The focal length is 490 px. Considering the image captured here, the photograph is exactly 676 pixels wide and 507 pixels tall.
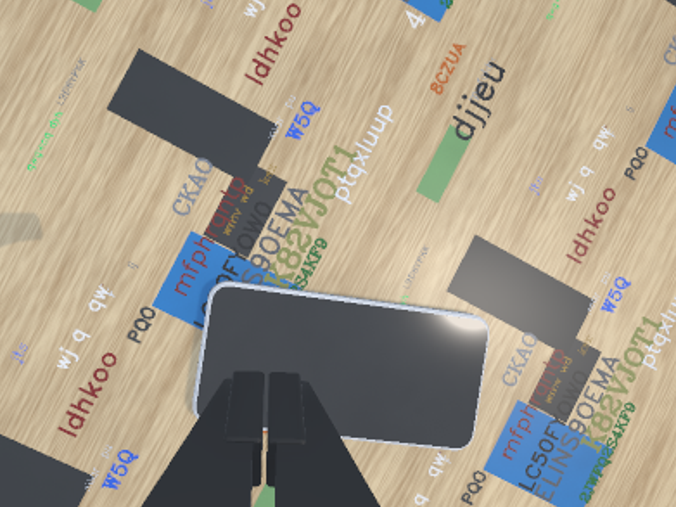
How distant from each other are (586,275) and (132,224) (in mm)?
258

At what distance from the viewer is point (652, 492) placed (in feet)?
1.102

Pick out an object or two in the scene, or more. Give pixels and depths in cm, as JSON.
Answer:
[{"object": "phone", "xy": [351, 360], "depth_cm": 27.1}]

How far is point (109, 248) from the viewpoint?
0.788 feet

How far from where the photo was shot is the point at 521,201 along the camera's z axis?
0.979 ft

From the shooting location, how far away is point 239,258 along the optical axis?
0.259 metres

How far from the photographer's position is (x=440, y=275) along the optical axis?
0.949 ft

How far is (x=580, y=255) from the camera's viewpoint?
1.019 feet

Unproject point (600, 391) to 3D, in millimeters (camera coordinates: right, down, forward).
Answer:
(147, 78, 322)

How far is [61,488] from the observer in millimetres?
245

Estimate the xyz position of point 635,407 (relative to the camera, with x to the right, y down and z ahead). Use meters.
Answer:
(0.169, 0.088, 0.328)

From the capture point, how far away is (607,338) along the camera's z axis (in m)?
0.320
